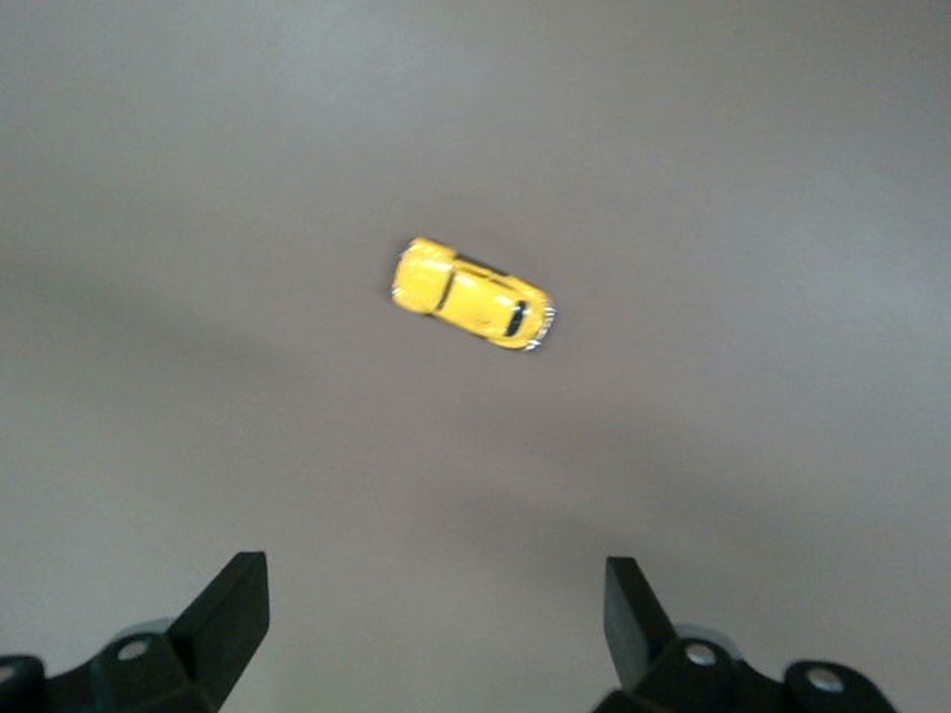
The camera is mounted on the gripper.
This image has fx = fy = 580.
Query: How much space is there between your fingertips and the car?
Result: Approx. 8.9 inches
